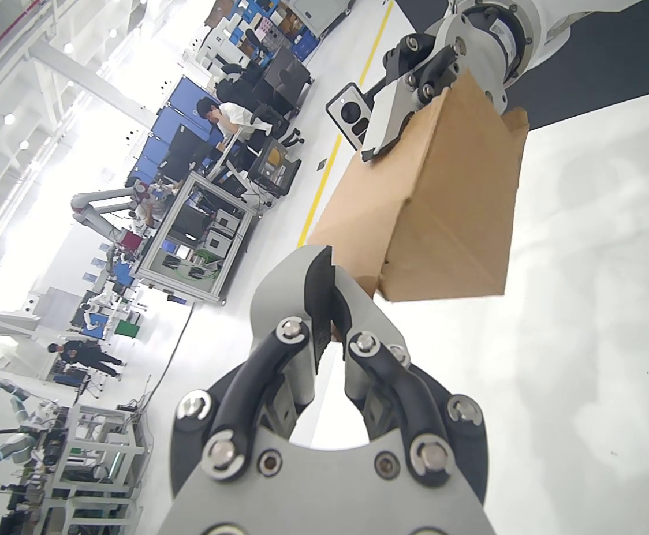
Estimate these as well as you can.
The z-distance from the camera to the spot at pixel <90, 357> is 5.34 m.
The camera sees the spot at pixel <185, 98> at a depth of 6.80 m.
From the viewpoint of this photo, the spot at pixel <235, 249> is 3.10 m away.
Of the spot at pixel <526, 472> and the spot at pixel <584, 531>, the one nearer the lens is the spot at pixel <584, 531>.
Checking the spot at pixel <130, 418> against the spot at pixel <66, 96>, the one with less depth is the spot at pixel <130, 418>.
